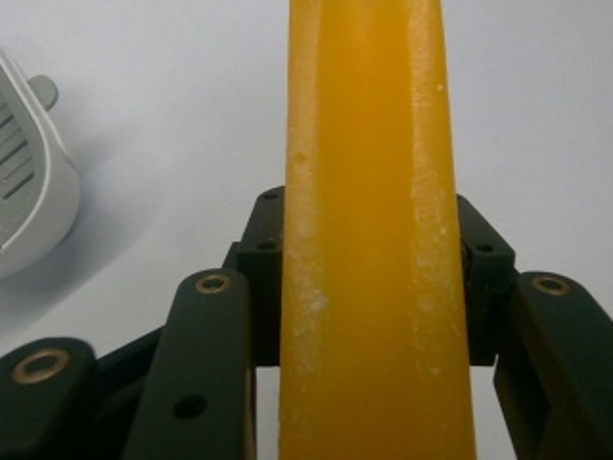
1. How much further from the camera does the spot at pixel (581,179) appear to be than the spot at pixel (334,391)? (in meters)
approx. 0.169 m
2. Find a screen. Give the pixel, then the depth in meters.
no screen in view
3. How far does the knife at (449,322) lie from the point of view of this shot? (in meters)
not found
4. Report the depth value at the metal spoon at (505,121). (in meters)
not visible
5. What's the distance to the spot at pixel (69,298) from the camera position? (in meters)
approx. 0.214 m
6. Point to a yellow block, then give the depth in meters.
(370,192), 0.066 m
